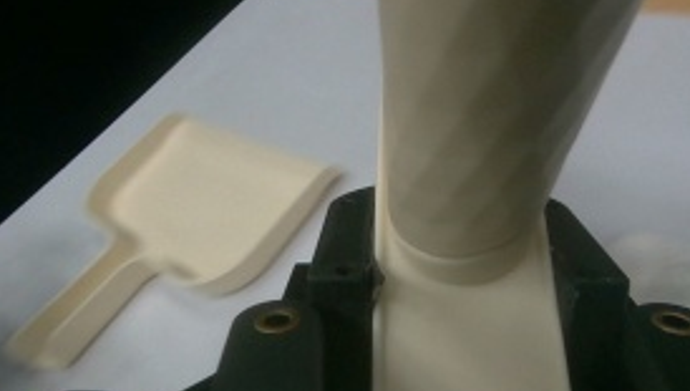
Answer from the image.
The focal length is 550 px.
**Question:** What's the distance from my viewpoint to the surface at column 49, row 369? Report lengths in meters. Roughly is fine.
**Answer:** 0.32 m

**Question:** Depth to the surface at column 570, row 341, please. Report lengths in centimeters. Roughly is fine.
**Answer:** 8 cm

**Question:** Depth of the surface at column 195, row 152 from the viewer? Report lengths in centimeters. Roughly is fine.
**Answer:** 40 cm

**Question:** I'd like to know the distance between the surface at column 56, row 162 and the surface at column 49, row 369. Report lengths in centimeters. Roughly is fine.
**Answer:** 28 cm

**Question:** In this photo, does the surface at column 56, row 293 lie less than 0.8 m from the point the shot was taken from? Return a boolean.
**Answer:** True

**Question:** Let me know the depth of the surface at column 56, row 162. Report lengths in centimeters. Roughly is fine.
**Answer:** 55 cm

